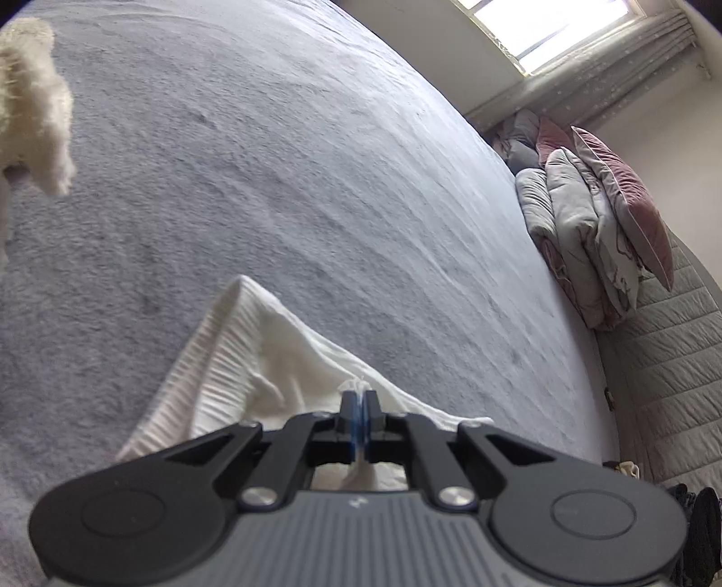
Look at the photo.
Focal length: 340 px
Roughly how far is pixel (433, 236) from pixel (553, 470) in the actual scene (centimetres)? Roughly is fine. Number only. 38
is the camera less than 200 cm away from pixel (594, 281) yes
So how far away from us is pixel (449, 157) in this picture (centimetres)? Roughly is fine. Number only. 68
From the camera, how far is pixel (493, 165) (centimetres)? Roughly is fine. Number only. 112
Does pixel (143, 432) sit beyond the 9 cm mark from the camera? yes
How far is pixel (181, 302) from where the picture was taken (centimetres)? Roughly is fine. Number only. 16
